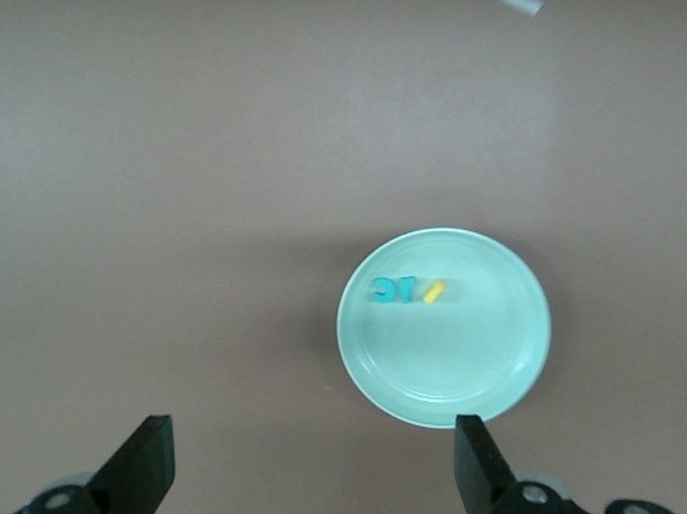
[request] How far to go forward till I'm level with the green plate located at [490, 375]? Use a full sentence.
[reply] The gripper's remaining advance to be level with the green plate located at [490, 375] is 29.5 cm.
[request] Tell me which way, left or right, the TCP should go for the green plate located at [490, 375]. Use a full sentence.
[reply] Horizontally, the green plate located at [490, 375] is offset from the gripper to the right.
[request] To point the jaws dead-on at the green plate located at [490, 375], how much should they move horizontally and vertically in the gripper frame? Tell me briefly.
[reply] You'd move 15.1 cm to the right and 9.2 cm down.
